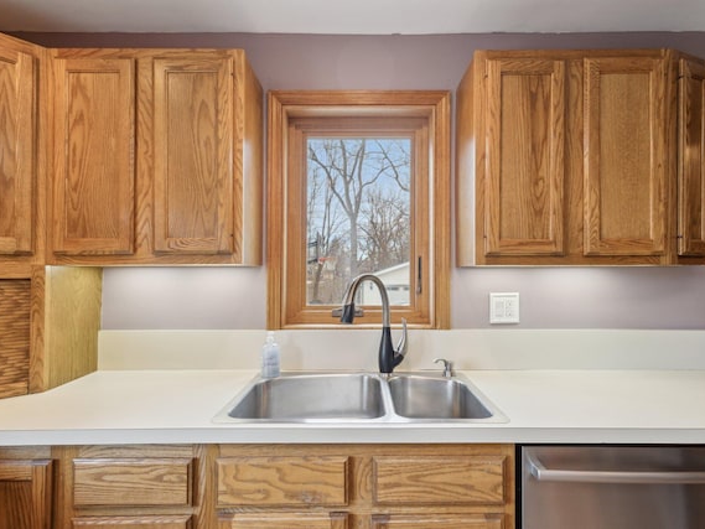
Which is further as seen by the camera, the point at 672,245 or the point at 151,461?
the point at 672,245

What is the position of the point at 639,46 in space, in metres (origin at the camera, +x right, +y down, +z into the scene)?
(1.16, -0.88, 1.83)

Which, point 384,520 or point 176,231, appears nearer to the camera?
point 384,520

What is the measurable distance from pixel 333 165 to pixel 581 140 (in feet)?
3.11

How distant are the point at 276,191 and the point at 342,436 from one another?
1.03 meters

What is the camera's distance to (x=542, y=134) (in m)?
1.52

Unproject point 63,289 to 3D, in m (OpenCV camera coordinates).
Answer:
(-1.03, 0.09, 1.56)

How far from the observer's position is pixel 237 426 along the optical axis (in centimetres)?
114

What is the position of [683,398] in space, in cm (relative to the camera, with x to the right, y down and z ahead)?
(104, 42, 142)

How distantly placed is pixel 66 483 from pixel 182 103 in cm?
117

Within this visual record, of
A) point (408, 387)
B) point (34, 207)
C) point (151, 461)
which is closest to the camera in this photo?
point (151, 461)

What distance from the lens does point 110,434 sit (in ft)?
3.68

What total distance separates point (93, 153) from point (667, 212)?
192cm

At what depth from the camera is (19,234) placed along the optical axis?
138 cm

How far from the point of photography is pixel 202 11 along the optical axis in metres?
1.66

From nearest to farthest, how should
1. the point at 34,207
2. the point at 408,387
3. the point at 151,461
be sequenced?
the point at 151,461 → the point at 34,207 → the point at 408,387

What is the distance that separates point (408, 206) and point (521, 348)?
0.74 m

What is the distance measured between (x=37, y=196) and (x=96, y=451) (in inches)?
33.2

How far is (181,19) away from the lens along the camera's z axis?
5.59ft

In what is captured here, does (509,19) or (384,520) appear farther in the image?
(509,19)

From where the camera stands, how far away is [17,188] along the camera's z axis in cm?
138

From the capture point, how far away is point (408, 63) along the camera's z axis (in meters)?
1.83

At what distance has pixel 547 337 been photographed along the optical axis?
1.81 meters
